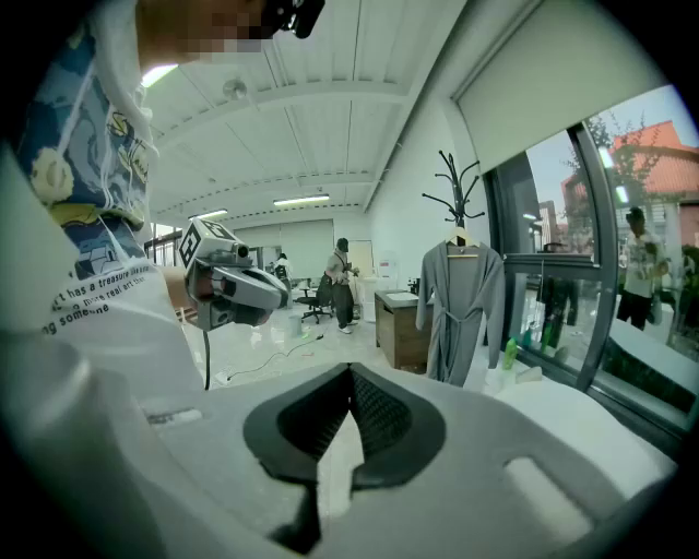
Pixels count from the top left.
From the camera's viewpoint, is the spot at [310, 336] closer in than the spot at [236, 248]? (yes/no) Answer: No.
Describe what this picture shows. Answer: A wide-angle view from a gripper shows a bright white room with a grey robe on a black coat rack by the windows, a person close by on the left holding a device, and other people further back.
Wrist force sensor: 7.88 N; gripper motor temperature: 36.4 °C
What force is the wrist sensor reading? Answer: The wrist force sensor reads 7.88 N.
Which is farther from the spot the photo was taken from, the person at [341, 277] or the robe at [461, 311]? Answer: person
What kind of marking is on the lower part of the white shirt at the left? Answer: Printed black lettering
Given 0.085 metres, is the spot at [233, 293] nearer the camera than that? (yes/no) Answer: No.
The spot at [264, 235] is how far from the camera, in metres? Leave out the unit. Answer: 4.53
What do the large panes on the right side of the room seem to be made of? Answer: Glass
